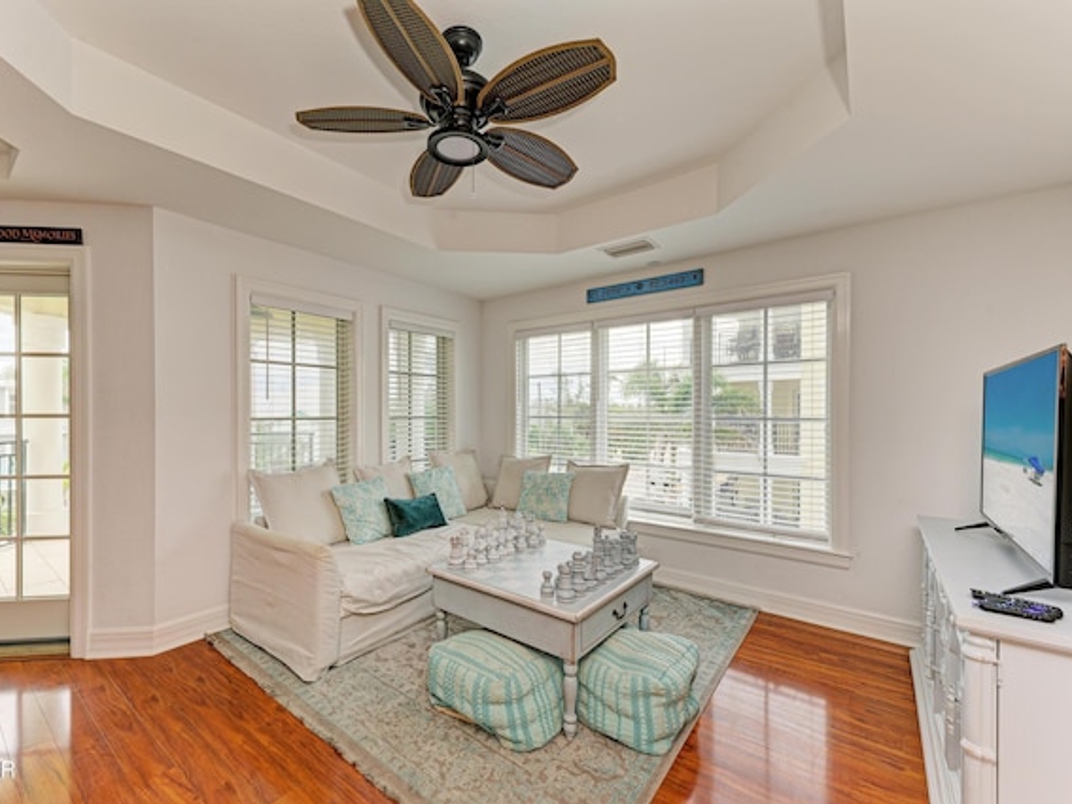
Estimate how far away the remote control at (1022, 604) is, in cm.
138.4
